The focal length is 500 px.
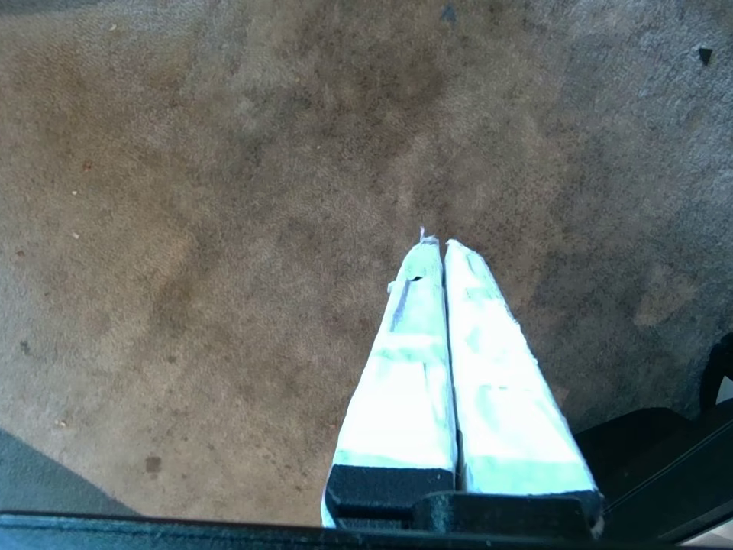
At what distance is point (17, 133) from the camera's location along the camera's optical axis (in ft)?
1.616

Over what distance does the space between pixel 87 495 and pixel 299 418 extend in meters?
0.276

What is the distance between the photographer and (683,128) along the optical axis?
44.0cm

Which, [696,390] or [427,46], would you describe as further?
[696,390]

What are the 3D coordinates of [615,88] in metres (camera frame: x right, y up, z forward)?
(0.224, 0.167, 0.437)

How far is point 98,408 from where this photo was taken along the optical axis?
0.557 m

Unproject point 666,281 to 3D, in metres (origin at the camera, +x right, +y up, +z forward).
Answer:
(0.296, -0.007, 0.474)

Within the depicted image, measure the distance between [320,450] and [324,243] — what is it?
231 mm

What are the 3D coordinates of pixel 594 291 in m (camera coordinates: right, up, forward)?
(0.227, -0.017, 0.483)

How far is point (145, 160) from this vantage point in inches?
19.20

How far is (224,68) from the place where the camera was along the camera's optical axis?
1.516ft

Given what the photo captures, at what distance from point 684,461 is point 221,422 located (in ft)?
1.440

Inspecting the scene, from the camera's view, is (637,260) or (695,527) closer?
(695,527)

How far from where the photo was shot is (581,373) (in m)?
0.504

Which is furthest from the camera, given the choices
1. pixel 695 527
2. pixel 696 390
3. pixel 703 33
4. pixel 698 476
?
pixel 696 390

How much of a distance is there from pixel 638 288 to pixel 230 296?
409 mm

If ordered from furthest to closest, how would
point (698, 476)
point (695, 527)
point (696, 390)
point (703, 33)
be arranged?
point (696, 390) → point (703, 33) → point (698, 476) → point (695, 527)

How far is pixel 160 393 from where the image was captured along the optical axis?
545mm

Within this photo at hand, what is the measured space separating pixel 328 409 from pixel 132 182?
0.302m

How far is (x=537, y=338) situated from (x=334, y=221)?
0.237 metres

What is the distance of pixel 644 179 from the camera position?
1.487 feet

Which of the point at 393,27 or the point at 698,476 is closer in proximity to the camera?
the point at 698,476

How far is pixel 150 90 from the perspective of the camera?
1.549ft
